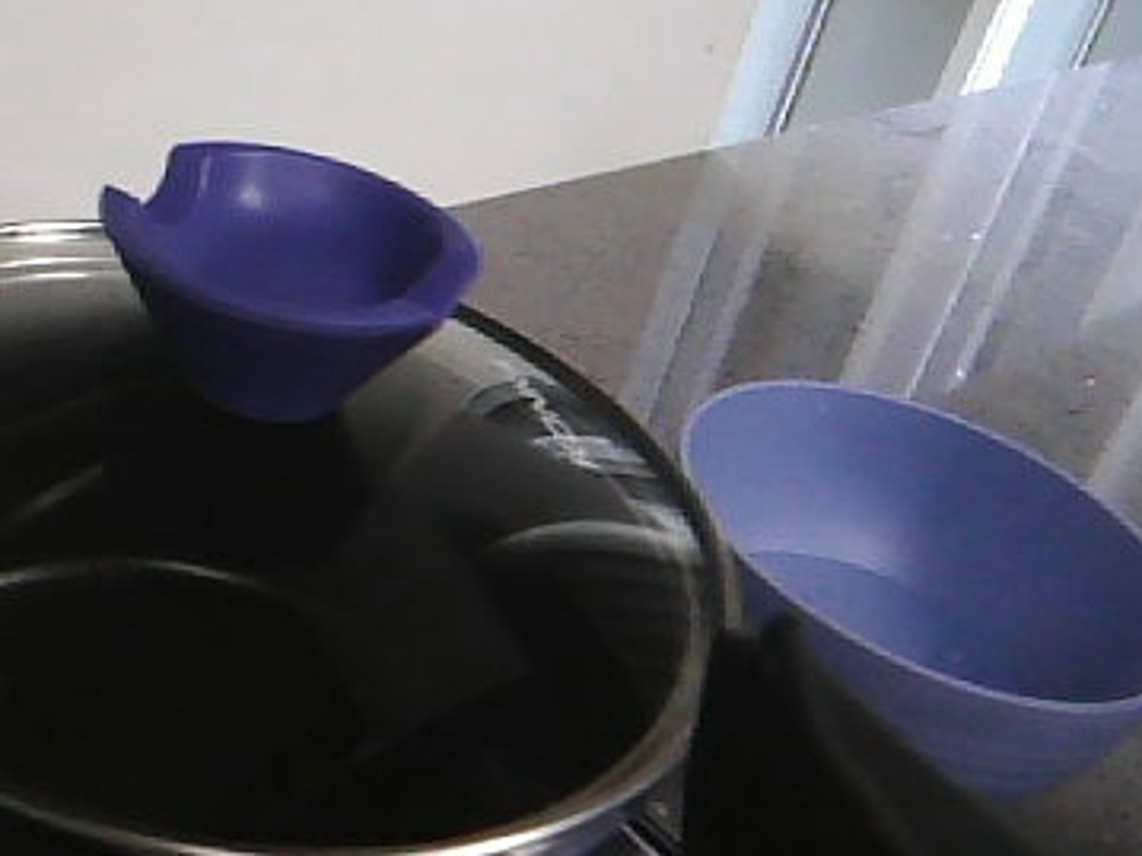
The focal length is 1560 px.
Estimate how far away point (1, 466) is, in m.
0.269
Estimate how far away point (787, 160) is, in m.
0.875
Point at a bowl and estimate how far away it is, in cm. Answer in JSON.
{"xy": [997, 612], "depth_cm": 50.2}
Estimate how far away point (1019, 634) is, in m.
0.496
